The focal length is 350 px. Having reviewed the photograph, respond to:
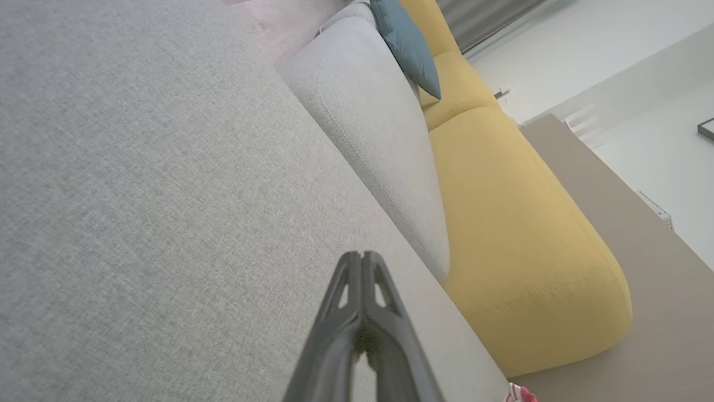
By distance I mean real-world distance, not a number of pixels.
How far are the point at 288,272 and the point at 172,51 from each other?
0.18 metres

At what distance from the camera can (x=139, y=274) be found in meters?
0.16

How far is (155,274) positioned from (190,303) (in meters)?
0.02

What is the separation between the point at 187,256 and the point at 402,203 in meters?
0.56

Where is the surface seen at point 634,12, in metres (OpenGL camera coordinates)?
(1.663, 1.130, -2.100)

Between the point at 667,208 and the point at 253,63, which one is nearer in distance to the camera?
the point at 253,63

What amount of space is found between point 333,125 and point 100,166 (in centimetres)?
47.2

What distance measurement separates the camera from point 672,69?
5.542 feet

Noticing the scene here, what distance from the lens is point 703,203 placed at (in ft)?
4.03

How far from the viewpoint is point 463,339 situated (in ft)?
1.61

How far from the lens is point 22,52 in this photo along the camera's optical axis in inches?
6.48

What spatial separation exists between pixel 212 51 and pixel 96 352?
255 millimetres

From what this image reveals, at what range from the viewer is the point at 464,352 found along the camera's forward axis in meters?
0.46

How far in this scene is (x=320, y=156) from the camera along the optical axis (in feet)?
1.26

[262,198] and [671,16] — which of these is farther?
[671,16]

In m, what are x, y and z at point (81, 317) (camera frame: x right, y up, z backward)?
(-0.110, -0.046, -0.133)

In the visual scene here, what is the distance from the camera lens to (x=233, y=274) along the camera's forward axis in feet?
0.66

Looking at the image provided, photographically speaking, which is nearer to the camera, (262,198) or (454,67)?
(262,198)

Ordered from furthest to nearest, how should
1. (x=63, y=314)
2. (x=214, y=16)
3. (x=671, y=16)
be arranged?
(x=671, y=16)
(x=214, y=16)
(x=63, y=314)

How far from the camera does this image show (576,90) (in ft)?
5.99

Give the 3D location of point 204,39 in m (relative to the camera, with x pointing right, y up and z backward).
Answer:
(-0.130, 0.137, -0.307)

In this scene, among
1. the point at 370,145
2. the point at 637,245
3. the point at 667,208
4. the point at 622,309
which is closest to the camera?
the point at 370,145

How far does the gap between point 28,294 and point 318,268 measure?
0.18 m
